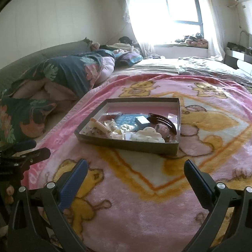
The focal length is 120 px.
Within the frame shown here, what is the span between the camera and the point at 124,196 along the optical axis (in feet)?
0.635

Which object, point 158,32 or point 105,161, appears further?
point 158,32

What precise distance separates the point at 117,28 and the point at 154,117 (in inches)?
117.08

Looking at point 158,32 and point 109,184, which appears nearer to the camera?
point 109,184

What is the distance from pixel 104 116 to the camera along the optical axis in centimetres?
44.7

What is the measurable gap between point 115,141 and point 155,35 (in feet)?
10.080

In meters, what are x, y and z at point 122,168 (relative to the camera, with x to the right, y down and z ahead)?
(-0.008, 0.094, 0.250)

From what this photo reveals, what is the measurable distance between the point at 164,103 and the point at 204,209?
14.23 inches

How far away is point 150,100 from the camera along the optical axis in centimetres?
43.2

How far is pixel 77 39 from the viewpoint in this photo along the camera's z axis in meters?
1.644

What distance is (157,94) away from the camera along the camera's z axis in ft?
1.670

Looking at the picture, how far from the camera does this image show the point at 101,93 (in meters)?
0.665

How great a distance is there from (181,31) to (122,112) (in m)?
2.986

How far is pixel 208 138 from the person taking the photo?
0.854 ft

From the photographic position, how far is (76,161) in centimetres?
29.1

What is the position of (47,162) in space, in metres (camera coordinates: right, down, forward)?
(-0.256, 0.115, 0.310)

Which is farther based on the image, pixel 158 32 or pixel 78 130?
pixel 158 32
